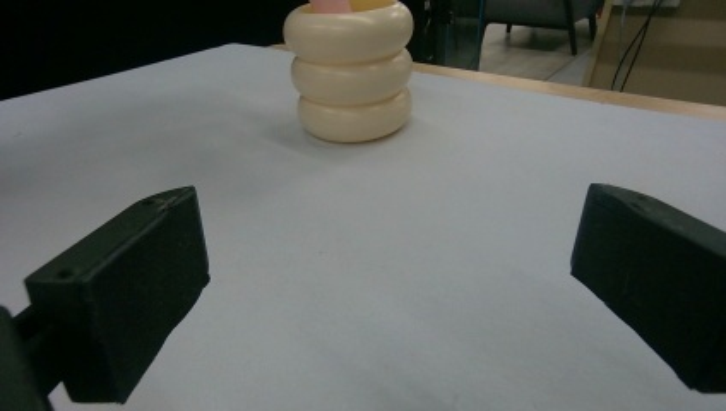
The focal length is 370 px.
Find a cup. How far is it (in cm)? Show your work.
Pixel: (351, 72)
Edges: (291, 71), (410, 71)
Apparent size = 410 - 291 = 119 px
Real size ~ 9.5 cm
Depth = focal length * real size / apparent size = 370 * 9.5 / 119 = 29.5 cm
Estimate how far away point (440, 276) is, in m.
0.187
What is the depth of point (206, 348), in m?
0.163
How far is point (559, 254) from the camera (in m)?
0.193
